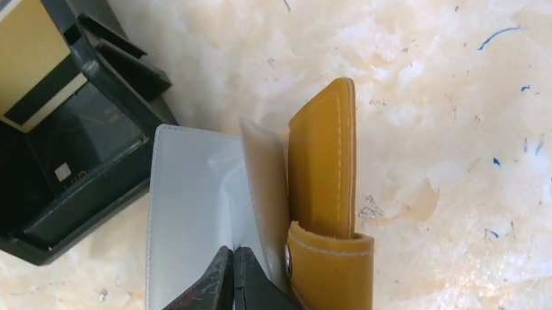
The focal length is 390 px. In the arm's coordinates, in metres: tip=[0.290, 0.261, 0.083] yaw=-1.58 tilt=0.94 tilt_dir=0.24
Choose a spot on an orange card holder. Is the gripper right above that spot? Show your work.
Orange card holder: at (324, 145)
Where the gripper would land: (278, 243)
Gap right in the image: about 0.037 m
Gap up in the image: about 0.036 m
Image right, in the arm's axes = (cos(yaw), sin(yaw)) = (cos(-1.58), sin(-1.58)) = (-0.009, -1.000)
Image up, in the arm's axes = (-sin(yaw), cos(yaw)) = (1.000, -0.009)
Move = gap right * image right + gap up * image up = 0.037 * (-0.009, -1.000) + 0.036 * (1.000, -0.009) = (0.036, -0.037) m
Goal = tip + move = (0.290, 0.261) + (0.036, -0.037) = (0.326, 0.224) m
Length of the move = sqrt(0.036^2 + (-0.037)^2) = 0.052 m
Lined up (within 0.02 m)? 0.052 >= 0.02, so no
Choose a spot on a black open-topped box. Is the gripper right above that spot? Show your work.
Black open-topped box: at (46, 227)
Where the gripper would land: (278, 243)
Gap right in the image: about -0.120 m
Gap up in the image: about 0.009 m
Image right, in the arm's axes = (cos(yaw), sin(yaw)) = (cos(-1.58), sin(-1.58)) = (-0.009, -1.000)
Image up, in the arm's axes = (-sin(yaw), cos(yaw)) = (1.000, -0.009)
Move = gap right * image right + gap up * image up = -0.120 * (-0.009, -1.000) + 0.009 * (1.000, -0.009) = (0.010, 0.120) m
Goal = tip + move = (0.290, 0.261) + (0.010, 0.120) = (0.300, 0.381) m
Length of the move = sqrt(0.010^2 + 0.120^2) = 0.120 m
Lined up (within 0.02 m)? 0.120 >= 0.02, so no
